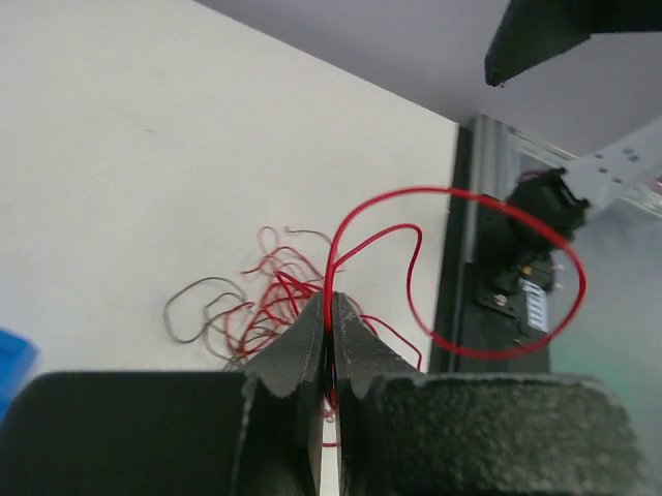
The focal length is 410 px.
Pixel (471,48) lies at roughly 66.6 cm from the camera.
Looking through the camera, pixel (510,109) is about 73.4 cm away.
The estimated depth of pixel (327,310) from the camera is 12.7 cm.
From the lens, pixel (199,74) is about 58.1 cm away.
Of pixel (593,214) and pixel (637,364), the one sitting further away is pixel (637,364).
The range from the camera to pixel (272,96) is 60.6 cm.
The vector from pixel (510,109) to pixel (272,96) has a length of 43.4 cm.
